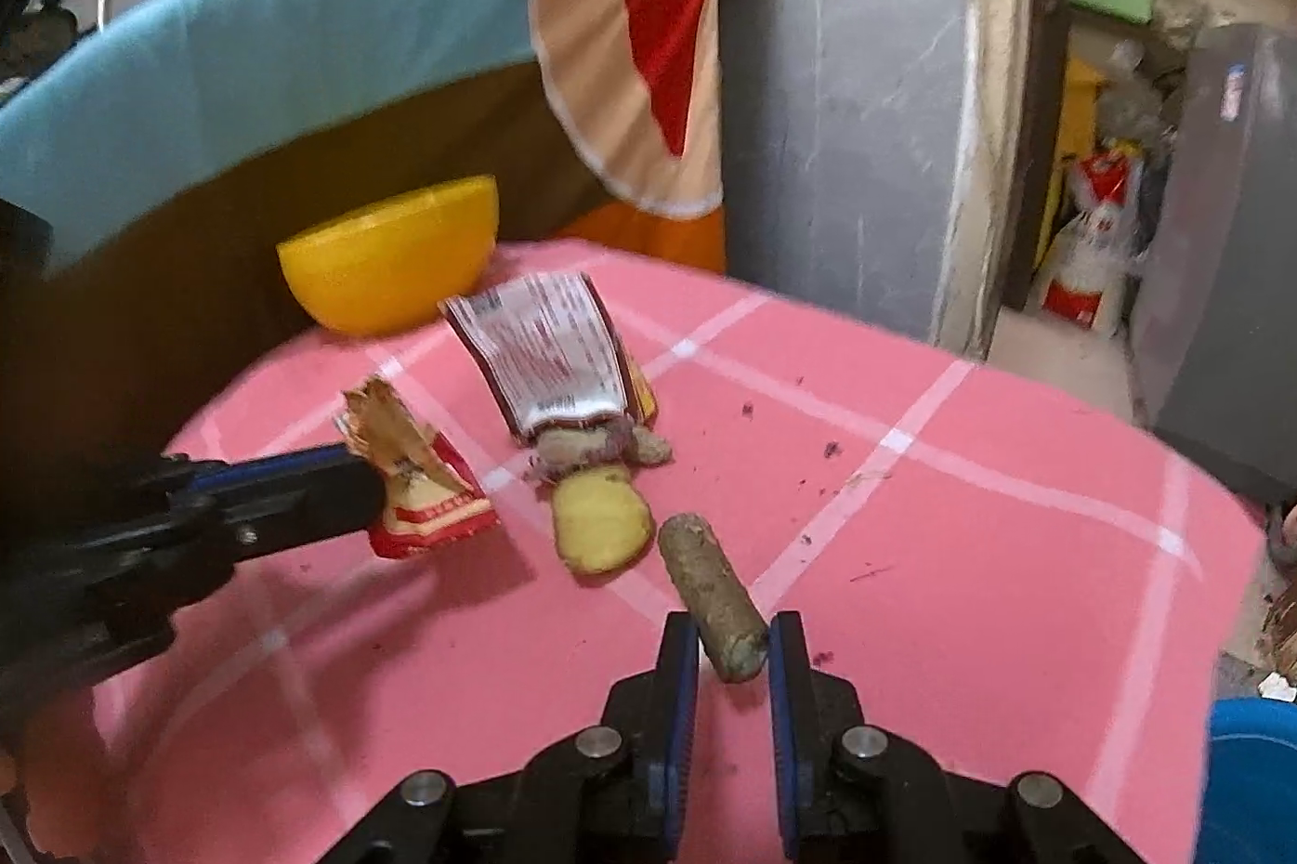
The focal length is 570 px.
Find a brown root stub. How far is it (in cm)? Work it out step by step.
Position in the image: (716, 593)
Opposite edges: (688, 610), (742, 583)
Apparent size = sqrt((742 - 688)^2 + (610 - 583)^2) = 60 px
Actual size ≈ 1.2 cm
Distance = focal length * actual size / apparent size = 570 * 1.2 / 60 = 11.4 cm
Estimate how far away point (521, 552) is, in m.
0.165
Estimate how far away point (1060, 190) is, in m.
1.074
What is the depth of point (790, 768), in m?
0.073
